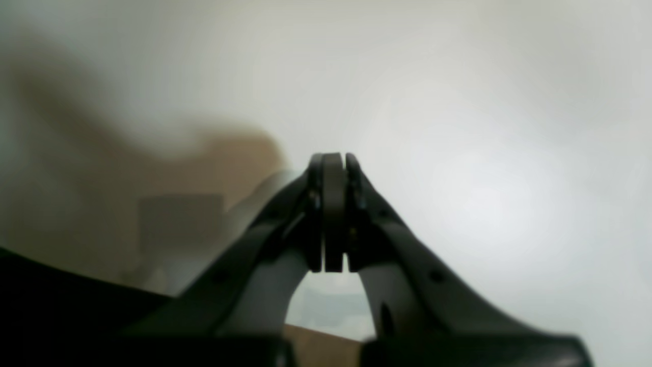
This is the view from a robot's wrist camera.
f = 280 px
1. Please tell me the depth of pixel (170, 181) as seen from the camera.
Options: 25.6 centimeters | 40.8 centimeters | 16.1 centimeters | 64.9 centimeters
16.1 centimeters
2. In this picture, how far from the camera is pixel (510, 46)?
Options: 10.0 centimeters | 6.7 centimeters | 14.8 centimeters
14.8 centimeters
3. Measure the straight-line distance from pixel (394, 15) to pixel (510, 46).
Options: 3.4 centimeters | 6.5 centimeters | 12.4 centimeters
6.5 centimeters
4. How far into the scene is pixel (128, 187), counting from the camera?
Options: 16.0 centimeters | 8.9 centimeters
16.0 centimeters
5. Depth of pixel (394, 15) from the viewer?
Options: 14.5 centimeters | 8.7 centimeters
14.5 centimeters
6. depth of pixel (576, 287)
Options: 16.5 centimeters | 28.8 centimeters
16.5 centimeters
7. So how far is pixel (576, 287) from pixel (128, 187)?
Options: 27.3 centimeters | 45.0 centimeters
27.3 centimeters
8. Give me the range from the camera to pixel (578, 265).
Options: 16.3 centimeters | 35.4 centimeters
16.3 centimeters
